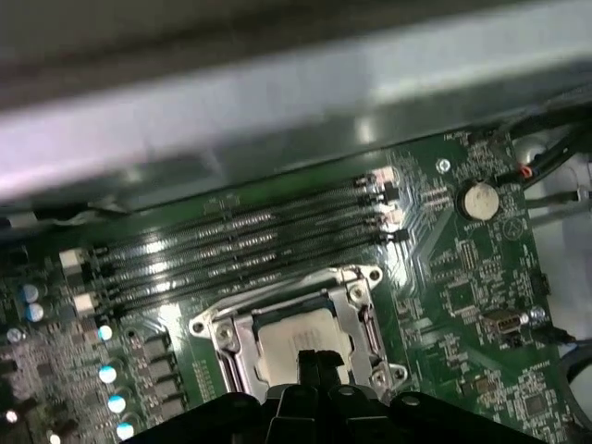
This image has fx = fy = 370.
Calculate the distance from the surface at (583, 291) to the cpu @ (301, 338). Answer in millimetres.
183 millimeters.
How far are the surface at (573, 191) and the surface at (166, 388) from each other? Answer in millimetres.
259 millimeters.
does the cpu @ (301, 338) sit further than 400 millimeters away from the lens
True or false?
False.
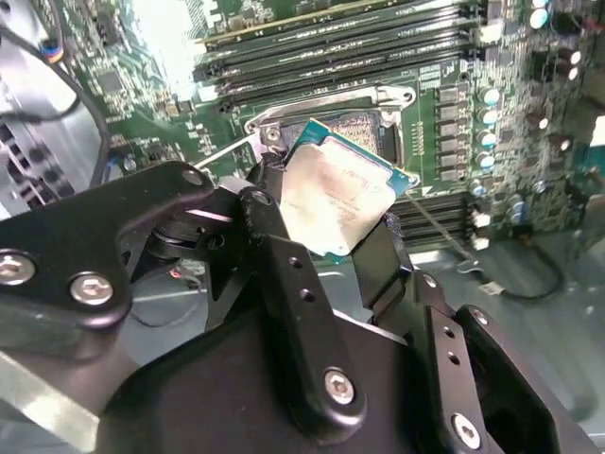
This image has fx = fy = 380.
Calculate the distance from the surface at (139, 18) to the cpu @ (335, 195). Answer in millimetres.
152 millimeters.
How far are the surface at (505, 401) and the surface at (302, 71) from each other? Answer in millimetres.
182 millimeters.
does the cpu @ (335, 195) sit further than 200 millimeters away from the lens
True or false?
False.
